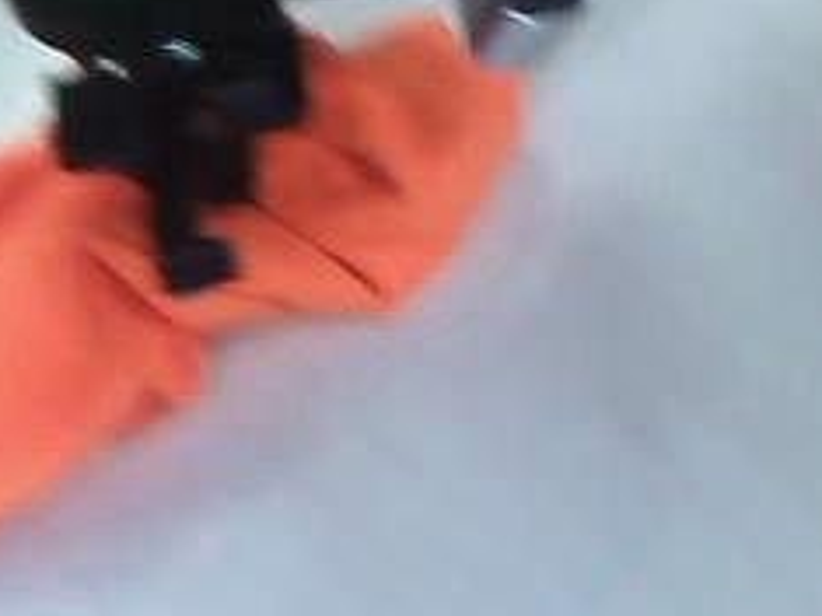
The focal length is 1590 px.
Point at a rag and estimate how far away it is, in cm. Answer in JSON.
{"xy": [61, 323], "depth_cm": 40.8}
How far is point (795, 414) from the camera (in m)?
0.426
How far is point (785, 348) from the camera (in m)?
0.436
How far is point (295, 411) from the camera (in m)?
0.428
